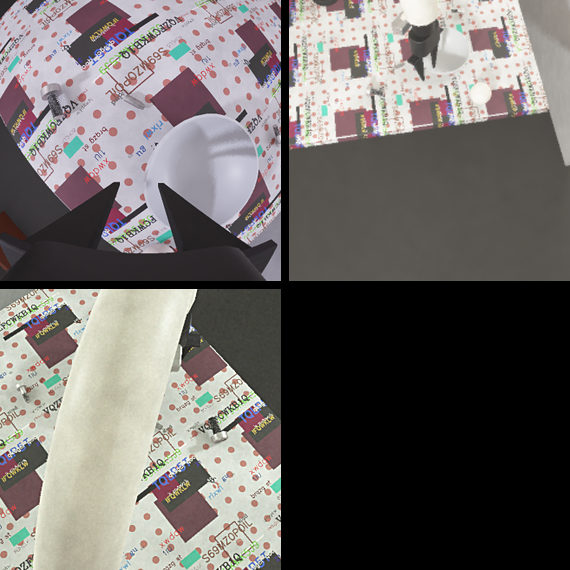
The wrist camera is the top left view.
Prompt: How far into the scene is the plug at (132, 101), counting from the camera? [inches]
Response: 7.2 in

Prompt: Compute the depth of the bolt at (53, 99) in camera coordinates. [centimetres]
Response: 17.1 cm

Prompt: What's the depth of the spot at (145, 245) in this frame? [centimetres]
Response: 21.7 cm

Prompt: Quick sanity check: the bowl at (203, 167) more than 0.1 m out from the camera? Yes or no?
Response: yes

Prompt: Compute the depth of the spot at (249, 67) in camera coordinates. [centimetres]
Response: 18.4 cm

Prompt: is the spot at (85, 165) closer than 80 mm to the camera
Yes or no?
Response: no

